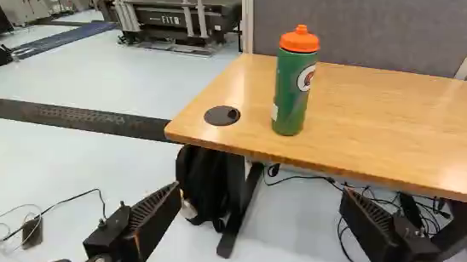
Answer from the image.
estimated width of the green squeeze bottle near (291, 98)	6.5 cm
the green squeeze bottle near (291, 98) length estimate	21.0 cm
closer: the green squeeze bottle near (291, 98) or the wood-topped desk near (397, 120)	the green squeeze bottle
